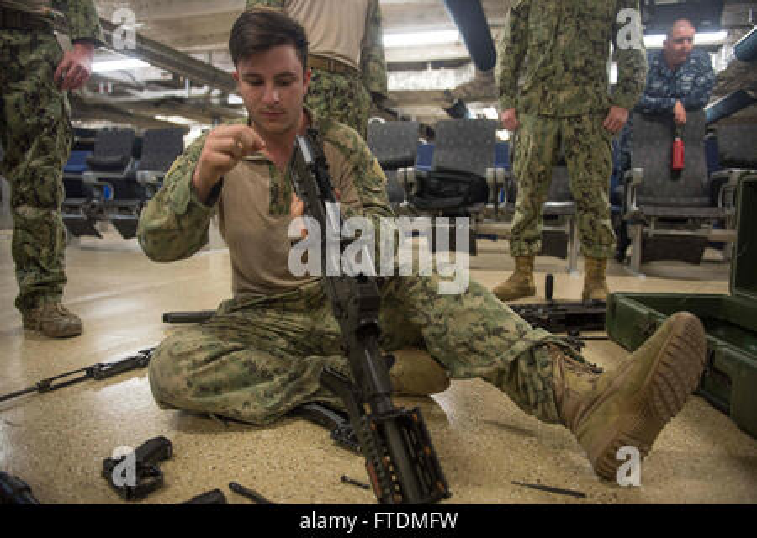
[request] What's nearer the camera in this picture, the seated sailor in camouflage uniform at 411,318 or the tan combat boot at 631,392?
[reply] tan combat boot
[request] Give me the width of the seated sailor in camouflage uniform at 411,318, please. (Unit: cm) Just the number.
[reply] 49.7
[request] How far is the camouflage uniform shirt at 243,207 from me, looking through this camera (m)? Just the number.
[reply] 1.197
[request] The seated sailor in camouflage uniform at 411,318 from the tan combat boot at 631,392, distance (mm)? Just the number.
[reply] 396
